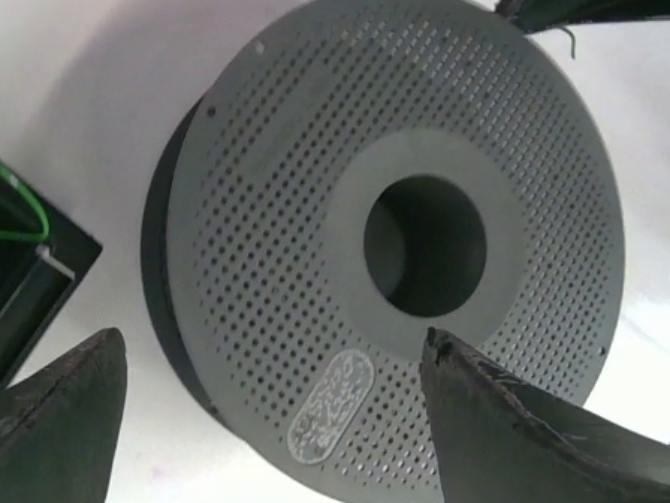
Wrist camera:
distance camera the surface at (141, 367)
Use metres. Format: JSON -> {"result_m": 0.263}
distance from camera to the surface at (192, 20) in metres? Format: JSON -> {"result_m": 0.279}
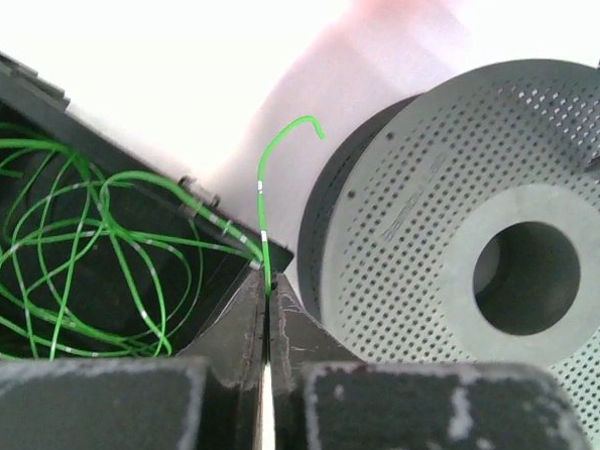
distance camera the surface at (158, 82)
Use metres. Format: JSON -> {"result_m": 0.231}
distance from camera to the surface at (549, 180) in metres? Format: JSON -> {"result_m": 0.204}
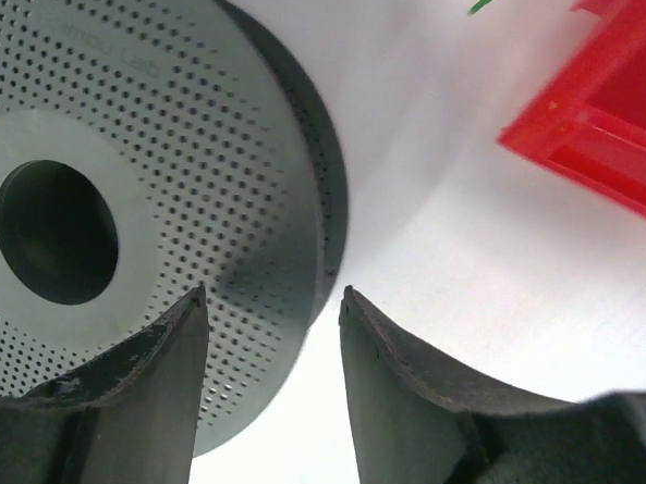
distance camera the surface at (640, 361)
Use metres. Format: JSON -> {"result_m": 0.199}
distance from camera to the surface at (418, 194) in metres? Format: JSON -> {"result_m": 0.199}
